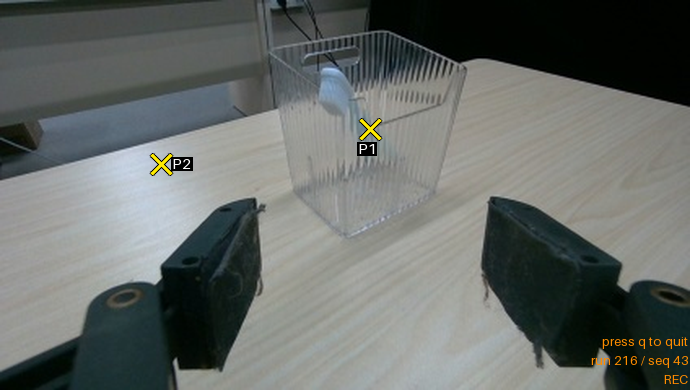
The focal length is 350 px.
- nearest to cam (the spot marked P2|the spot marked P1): spot marked P1
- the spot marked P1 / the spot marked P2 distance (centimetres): 23
